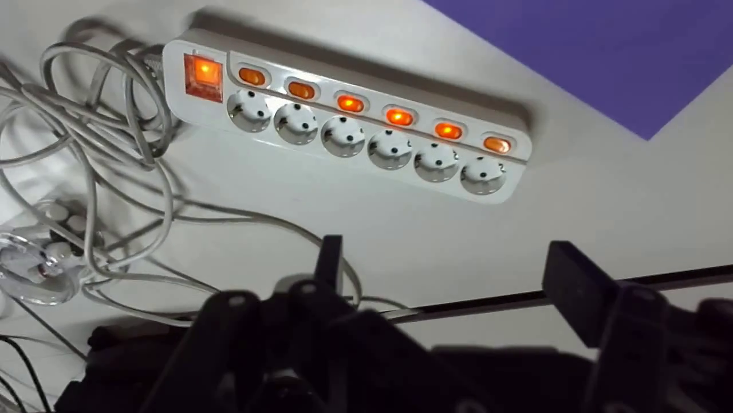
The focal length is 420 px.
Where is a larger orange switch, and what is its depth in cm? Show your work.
Position in the image: (203, 77)
Opposite edges: (203, 57), (203, 98)
Size in the image = 98 - 57 = 41 px
True size ≈ 3.3 cm
Distance from the camera = focal length × true size / size in the image = 420 × 3.3 / 41 = 33.8 cm
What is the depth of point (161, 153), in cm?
40.6
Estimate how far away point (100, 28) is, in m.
0.37
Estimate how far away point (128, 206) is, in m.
0.48
